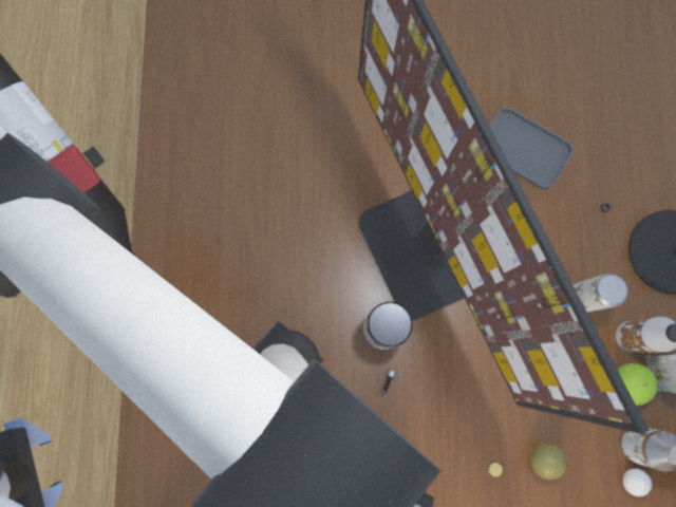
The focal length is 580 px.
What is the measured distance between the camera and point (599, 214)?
1075mm

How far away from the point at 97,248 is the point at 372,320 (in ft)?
1.889

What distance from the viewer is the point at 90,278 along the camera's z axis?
38.3 cm

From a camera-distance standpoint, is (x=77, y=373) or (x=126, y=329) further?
(x=77, y=373)

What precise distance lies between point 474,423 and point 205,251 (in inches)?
22.32

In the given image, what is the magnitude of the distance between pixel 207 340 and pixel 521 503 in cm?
83.0

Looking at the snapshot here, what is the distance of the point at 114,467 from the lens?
1.681m

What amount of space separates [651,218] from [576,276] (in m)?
0.174

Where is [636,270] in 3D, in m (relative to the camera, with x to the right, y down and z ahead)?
(0.540, 0.032, 1.045)

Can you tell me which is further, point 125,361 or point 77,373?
point 77,373

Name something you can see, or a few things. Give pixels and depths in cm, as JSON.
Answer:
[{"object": "monitor", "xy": [475, 227], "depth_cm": 70.5}, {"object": "ball", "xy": [548, 461], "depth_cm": 94.0}, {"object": "tray", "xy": [530, 148], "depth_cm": 109.5}]

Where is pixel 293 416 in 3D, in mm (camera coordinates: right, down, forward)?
(-23, 84, 297)

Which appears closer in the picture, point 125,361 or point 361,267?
point 125,361

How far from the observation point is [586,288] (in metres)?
0.947

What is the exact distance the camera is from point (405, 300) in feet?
3.385

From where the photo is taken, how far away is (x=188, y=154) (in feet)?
3.573

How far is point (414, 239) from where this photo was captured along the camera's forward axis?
1.053 m

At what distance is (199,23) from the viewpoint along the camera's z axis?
114.0 centimetres
